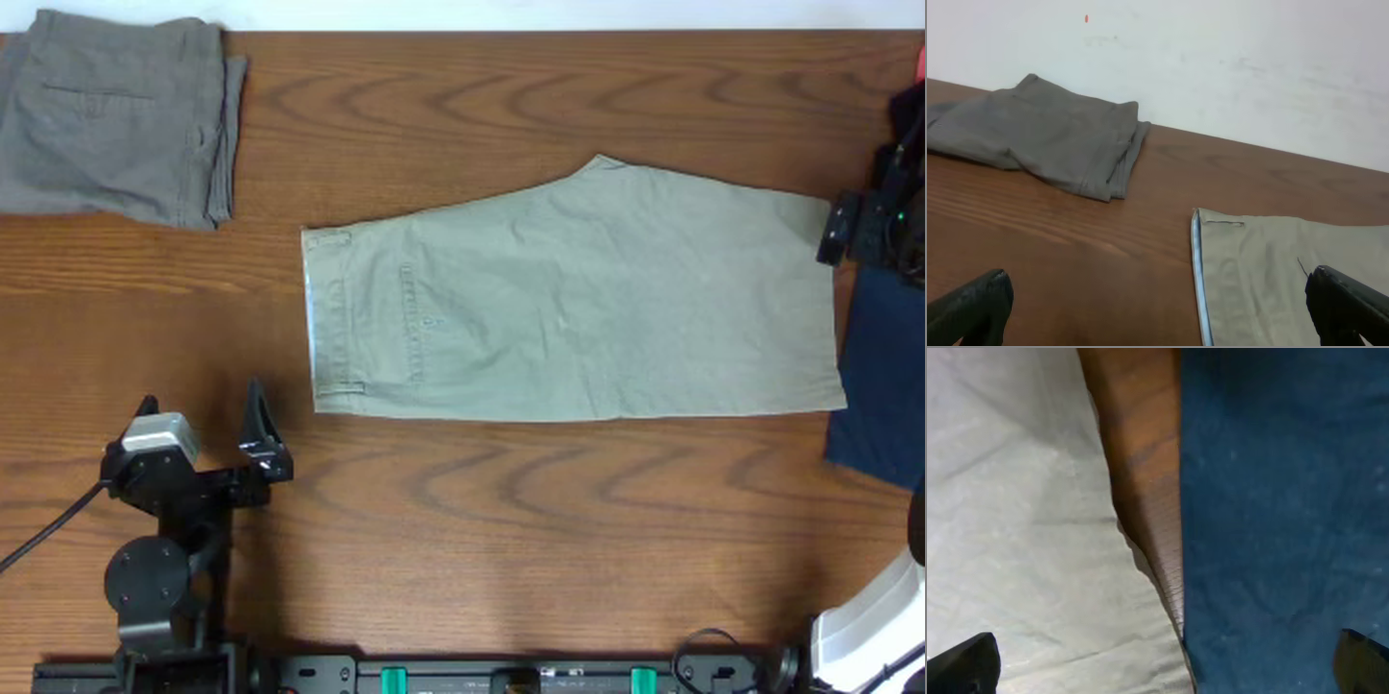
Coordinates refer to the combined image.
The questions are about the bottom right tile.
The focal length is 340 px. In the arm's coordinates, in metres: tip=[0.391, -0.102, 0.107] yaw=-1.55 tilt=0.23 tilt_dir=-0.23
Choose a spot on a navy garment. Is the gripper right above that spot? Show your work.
Navy garment: pixel (1334, 505)
Going straight down, the gripper lands at: (1153, 552)
Gap right in the picture ≈ 0.102 m
Gap up in the picture ≈ 0.030 m
Picture right, in the arm's axes = (cos(yaw), sin(yaw)) = (cos(-1.55), sin(-1.55)) = (0.021, -1.000)
Picture up, in the arm's axes = (-sin(yaw), cos(yaw)) = (1.000, 0.021)
Move = gap right × picture right + gap up × picture up = 0.102 × (0.021, -1.000) + 0.030 × (1.000, 0.021) = (0.032, -0.101) m
New position = tip + move = (0.391, -0.102) + (0.032, -0.101) = (0.423, -0.203) m
Length of the move = √(0.032² + (-0.101)²) = 0.106 m
Lined up (within 0.02 m)? 0.106 ≥ 0.02, so no
